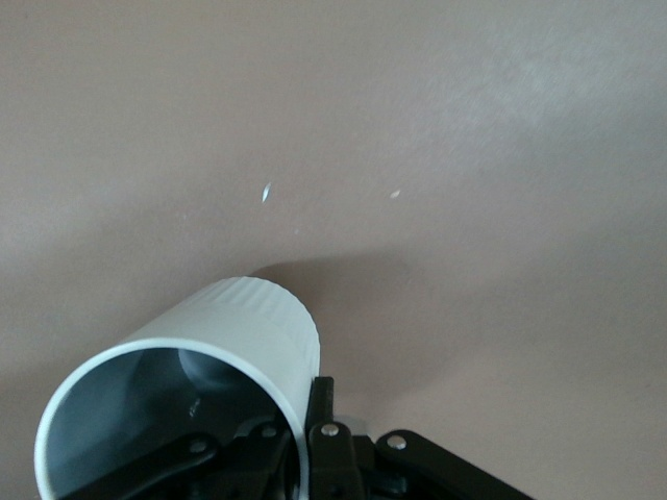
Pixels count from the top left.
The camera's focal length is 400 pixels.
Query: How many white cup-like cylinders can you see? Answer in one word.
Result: One
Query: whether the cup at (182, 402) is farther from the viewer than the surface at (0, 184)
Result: no
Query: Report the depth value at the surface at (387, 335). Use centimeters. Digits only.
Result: 22.5
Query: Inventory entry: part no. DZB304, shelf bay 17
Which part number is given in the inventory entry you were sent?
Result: DZB304
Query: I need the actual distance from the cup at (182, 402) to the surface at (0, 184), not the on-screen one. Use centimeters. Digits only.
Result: 16.8
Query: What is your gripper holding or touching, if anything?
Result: My gripper is gripping the side of a white, hollow cylinder that looks like a cup.
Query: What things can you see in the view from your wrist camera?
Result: White cup-like cylinder, black gripper, plain beige-grey surface, small pale flecks
